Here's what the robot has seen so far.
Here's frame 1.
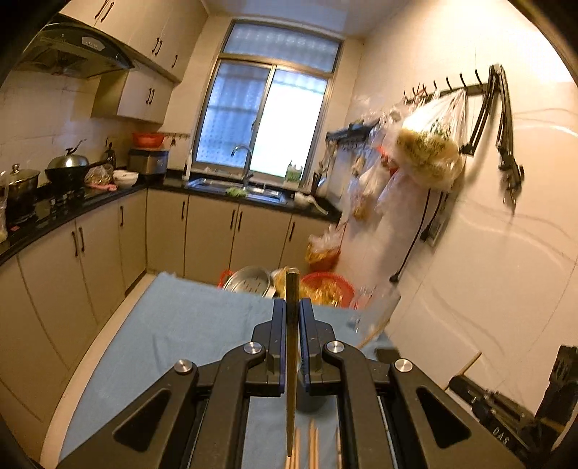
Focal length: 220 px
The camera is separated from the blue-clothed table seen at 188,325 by 0.449 m.
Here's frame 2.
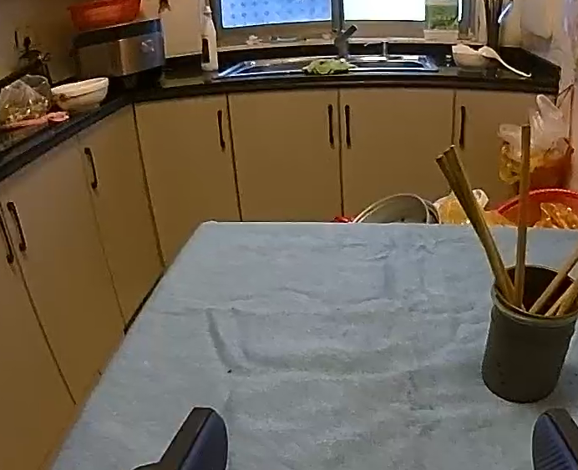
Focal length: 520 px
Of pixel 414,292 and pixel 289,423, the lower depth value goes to pixel 289,423.
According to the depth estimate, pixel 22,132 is 1.322 m from the camera.
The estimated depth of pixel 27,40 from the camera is 1.757 m.
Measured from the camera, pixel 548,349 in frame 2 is 0.372 m away.
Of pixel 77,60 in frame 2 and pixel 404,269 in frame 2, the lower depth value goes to pixel 404,269 in frame 2.
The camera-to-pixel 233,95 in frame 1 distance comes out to 1.695 m.
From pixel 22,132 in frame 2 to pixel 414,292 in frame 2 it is 1.246 m.
